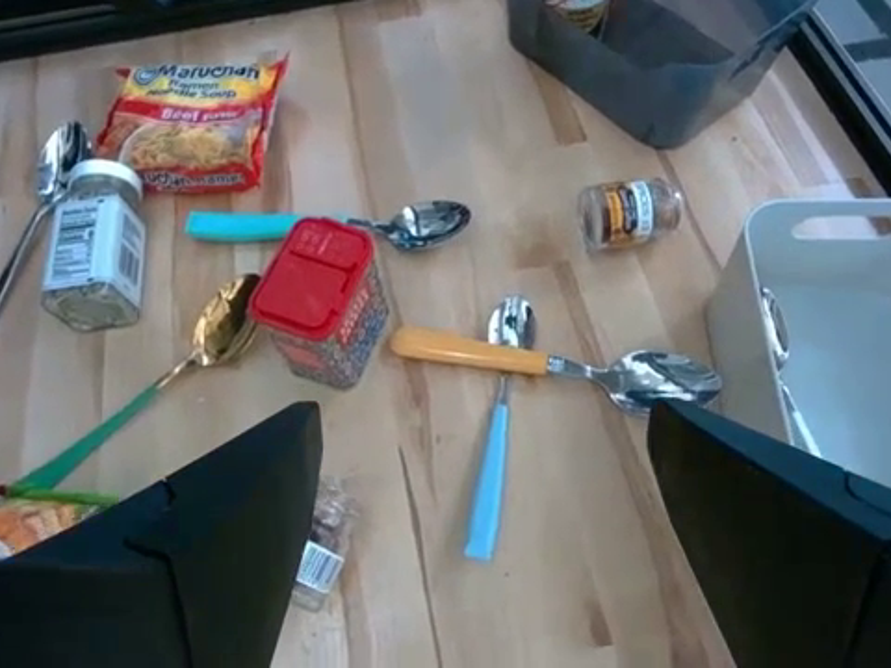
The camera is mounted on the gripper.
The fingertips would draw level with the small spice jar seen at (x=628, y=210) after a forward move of 11 inches.
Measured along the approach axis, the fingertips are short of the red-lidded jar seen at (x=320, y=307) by 8 inches.
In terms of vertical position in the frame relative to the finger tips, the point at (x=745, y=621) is further down.
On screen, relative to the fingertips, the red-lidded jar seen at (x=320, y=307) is higher.
